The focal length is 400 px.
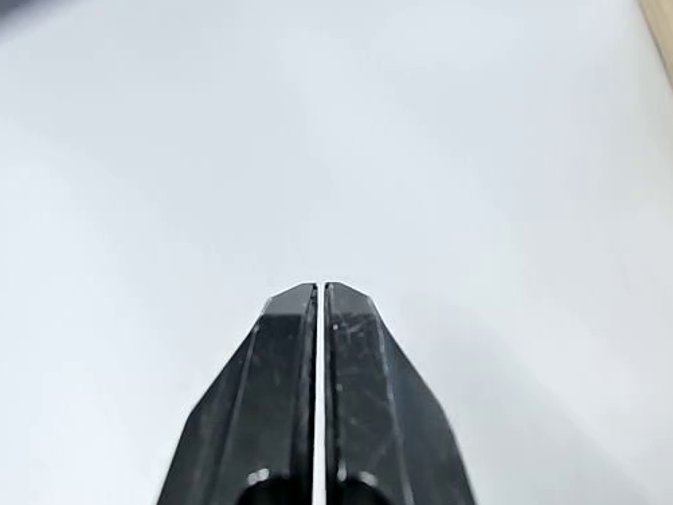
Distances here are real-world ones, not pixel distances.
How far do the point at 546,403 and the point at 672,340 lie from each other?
0.138ft

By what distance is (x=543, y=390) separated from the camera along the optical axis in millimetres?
113

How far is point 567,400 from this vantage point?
0.11 m

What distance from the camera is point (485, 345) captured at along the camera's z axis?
12.2cm

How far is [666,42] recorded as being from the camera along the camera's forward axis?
0.18m

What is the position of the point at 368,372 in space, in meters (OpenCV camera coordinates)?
(0.005, 0.019, 0.063)

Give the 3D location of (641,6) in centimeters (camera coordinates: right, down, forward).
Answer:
(14.5, -11.7, 20.1)

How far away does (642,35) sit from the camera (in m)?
0.19

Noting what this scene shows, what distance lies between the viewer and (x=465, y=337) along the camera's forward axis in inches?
4.90

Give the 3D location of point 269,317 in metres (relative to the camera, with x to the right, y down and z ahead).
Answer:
(-0.012, 0.012, 0.072)

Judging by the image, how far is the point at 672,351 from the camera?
0.12m

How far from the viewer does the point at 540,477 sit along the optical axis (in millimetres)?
101

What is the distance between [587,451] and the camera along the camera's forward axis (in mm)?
103
